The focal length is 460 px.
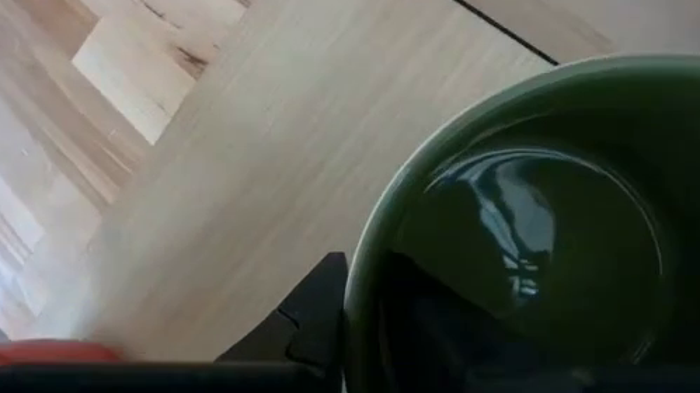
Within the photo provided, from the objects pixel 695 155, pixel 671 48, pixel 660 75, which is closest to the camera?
pixel 660 75

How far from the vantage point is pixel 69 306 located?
0.678 feet

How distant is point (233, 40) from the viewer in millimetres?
189

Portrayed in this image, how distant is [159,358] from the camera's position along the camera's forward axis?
0.19 meters

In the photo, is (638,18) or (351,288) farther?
(638,18)

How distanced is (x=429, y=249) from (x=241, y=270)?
0.09 m

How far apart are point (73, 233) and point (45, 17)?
0.14m

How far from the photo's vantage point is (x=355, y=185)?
0.564 ft

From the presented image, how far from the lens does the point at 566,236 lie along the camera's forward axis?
0.13 m

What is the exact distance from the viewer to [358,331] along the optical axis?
80 mm

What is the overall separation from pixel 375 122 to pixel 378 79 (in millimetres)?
16

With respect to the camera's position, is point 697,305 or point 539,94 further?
point 697,305

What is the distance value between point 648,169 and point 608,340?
50 millimetres

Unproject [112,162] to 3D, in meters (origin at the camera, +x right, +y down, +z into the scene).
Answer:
(-0.138, -0.020, 0.256)

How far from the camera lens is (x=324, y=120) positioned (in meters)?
0.18

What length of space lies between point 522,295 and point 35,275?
0.916 feet

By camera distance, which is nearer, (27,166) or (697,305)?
(697,305)

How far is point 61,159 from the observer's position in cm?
26.5

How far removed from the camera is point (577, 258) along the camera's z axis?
0.440ft

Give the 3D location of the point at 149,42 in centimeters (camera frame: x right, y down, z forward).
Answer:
(-11.4, -8.7, 25.1)

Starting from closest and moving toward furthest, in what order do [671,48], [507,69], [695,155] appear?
[695,155] → [507,69] → [671,48]

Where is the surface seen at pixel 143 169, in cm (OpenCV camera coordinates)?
(-9.3, -1.2, 19.9)

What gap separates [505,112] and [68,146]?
0.879 ft
